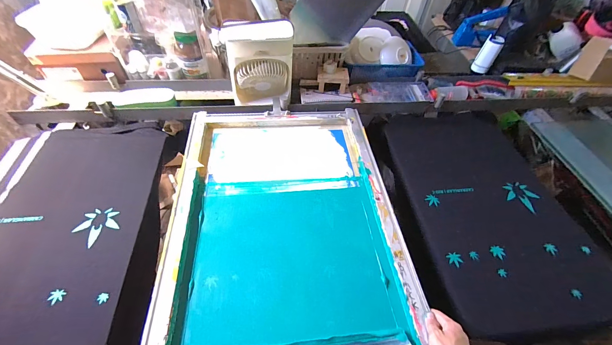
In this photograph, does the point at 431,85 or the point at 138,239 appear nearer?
the point at 138,239

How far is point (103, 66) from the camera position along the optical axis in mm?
976

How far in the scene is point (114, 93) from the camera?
3.235 feet

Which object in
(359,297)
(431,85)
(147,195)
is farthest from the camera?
(431,85)

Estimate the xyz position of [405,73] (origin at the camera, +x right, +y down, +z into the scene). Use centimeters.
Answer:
(39.3, -39.3, 107.4)

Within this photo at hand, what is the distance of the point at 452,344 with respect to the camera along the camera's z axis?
1.494 feet

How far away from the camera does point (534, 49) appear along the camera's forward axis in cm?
124.9

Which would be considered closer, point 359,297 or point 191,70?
point 359,297

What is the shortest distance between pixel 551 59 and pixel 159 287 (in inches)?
69.19

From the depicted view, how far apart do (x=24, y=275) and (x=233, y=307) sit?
0.462 meters

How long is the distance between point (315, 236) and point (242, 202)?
208mm

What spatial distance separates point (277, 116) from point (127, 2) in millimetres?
558

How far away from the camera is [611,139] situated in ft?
3.474

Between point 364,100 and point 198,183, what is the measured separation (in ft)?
2.070

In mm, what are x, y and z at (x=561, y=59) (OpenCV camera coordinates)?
(1144, -505, 1214)

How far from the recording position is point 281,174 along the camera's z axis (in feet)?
2.611

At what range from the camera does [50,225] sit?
0.657 metres

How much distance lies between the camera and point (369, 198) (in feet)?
2.403

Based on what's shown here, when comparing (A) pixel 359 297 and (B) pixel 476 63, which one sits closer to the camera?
(A) pixel 359 297

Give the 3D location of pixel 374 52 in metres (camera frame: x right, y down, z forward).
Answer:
(0.267, -0.468, 1.062)

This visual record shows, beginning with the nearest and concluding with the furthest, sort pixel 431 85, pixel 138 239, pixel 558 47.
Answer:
pixel 138 239 → pixel 431 85 → pixel 558 47

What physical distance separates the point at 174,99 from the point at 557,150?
1.351 m

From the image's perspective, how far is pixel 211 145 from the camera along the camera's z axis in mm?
831
